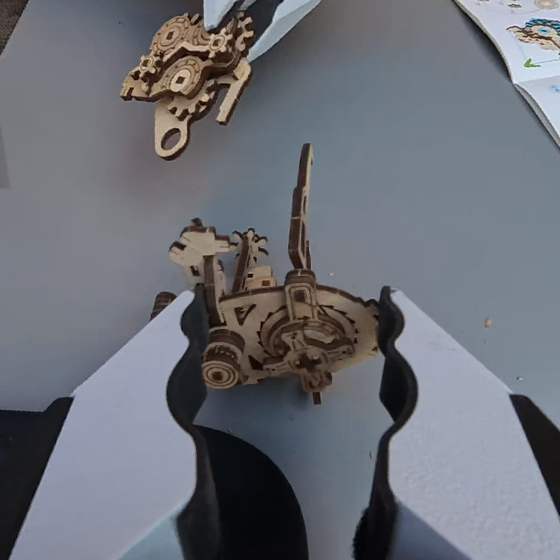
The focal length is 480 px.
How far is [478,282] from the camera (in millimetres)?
216

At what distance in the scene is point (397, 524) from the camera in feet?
0.216

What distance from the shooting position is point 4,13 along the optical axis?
5.470 ft

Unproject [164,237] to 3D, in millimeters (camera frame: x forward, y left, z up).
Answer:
(234, 54, 17)

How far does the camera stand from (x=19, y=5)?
5.529ft

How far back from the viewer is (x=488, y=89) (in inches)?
11.46

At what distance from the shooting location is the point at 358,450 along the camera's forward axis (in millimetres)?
175

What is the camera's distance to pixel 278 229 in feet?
0.772

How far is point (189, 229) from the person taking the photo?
5.60 inches

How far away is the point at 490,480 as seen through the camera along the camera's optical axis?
2.76 inches
